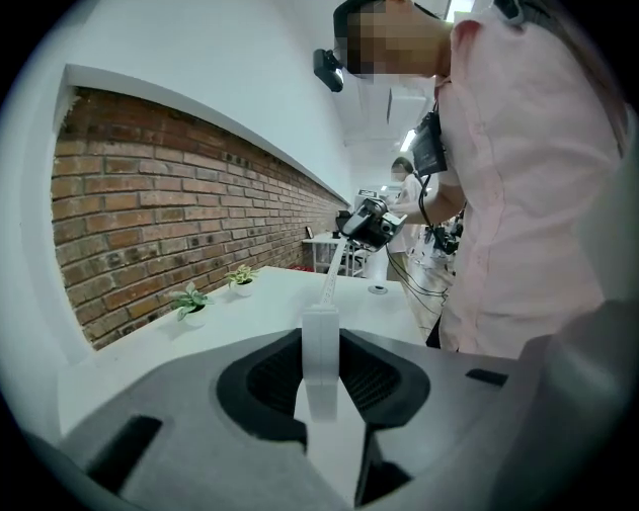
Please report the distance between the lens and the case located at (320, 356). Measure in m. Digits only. 0.090
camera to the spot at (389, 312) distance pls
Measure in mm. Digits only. 367
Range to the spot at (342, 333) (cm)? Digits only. 9.6
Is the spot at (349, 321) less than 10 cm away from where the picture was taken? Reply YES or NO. NO
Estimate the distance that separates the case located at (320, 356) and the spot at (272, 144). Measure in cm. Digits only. 97.4
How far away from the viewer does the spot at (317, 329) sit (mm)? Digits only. 94
